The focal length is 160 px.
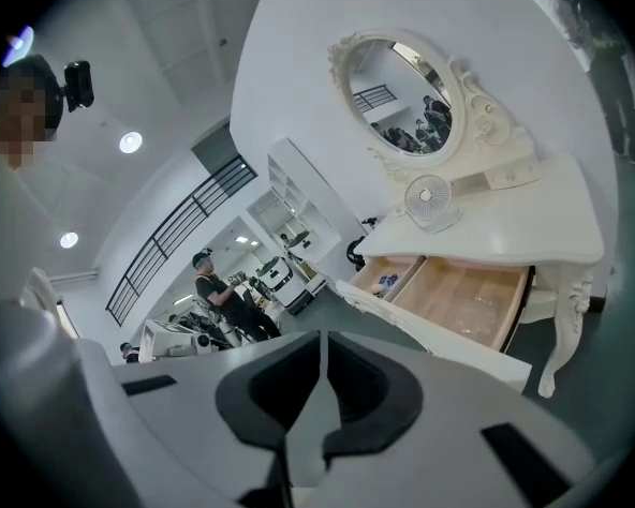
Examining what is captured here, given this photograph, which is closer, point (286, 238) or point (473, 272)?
point (473, 272)

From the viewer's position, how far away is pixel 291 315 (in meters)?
3.180

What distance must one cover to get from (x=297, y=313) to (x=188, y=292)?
10.138 ft

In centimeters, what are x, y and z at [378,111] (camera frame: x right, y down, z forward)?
(29.8, -71.7, 63.0)

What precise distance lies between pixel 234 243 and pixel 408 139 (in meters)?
4.461

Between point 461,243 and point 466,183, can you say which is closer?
point 461,243

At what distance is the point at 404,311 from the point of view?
1.188 ft

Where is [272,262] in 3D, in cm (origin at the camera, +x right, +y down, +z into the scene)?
(-85.2, 15.3, 305.1)

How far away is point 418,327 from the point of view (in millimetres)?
297

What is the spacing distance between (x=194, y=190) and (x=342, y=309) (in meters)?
4.324

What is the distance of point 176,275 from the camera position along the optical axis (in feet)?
11.285

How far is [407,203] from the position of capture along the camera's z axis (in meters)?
0.470

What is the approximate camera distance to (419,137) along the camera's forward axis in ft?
1.878

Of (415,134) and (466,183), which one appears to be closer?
(466,183)

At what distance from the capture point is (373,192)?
109.3cm

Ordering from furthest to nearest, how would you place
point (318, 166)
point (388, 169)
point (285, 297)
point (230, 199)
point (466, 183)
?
point (230, 199) > point (285, 297) > point (318, 166) > point (388, 169) > point (466, 183)

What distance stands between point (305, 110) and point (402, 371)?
1.477 metres

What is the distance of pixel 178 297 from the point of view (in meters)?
3.559

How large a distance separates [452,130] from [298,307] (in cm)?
312.3

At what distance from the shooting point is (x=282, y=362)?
2.82 inches

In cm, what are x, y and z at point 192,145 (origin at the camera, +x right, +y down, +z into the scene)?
(-338.8, -291.7, 327.6)

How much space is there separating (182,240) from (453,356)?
4.884 metres

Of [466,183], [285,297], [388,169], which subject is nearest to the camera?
[466,183]
